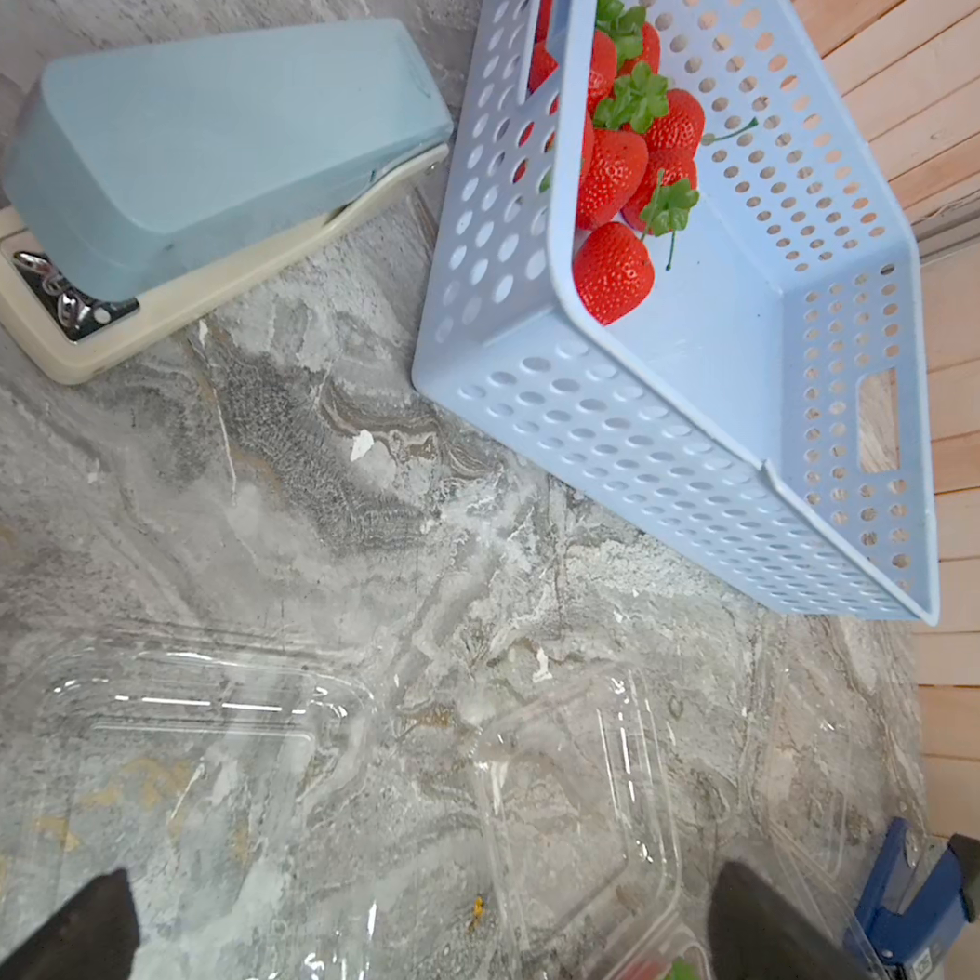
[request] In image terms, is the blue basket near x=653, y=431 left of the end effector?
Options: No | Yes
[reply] No
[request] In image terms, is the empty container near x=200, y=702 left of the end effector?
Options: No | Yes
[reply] Yes
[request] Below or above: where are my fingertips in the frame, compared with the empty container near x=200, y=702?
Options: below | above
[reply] below
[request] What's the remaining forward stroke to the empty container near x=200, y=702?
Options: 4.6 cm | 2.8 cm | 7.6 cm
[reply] 7.6 cm
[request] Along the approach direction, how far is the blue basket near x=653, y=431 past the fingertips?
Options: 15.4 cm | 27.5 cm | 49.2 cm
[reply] 15.4 cm
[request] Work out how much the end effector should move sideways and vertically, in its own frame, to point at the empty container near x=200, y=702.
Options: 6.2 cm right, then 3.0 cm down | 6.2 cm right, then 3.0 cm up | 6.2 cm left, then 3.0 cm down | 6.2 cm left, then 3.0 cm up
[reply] 6.2 cm left, then 3.0 cm down
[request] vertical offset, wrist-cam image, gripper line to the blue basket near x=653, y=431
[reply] 1.9 cm up.
